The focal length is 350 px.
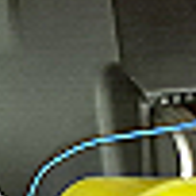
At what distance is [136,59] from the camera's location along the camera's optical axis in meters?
0.512

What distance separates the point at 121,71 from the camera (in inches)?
17.48

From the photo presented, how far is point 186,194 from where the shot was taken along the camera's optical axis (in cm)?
16.0

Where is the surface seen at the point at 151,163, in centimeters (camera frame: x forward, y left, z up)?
(40.5, -5.6, -7.2)

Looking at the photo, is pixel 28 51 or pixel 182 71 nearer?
pixel 28 51

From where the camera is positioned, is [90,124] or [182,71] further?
[182,71]

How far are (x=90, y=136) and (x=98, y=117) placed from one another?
0.98 inches

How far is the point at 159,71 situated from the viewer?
521mm

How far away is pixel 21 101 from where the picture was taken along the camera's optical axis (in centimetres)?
40.3

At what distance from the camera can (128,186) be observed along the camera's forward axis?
0.159 m

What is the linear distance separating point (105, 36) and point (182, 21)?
5.89 inches

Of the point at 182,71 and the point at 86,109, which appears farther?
the point at 182,71

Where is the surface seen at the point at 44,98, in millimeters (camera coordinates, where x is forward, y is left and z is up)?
(412, 63, 0)

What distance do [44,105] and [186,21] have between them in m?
0.262

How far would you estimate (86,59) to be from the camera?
1.440 feet

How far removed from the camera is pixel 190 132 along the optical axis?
0.370 meters

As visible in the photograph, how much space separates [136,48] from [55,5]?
136 mm

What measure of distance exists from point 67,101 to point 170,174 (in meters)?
0.136

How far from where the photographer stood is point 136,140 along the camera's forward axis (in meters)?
0.408

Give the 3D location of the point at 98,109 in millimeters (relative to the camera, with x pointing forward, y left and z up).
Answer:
(429, 1, -14)

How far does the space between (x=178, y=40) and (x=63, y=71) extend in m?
0.197
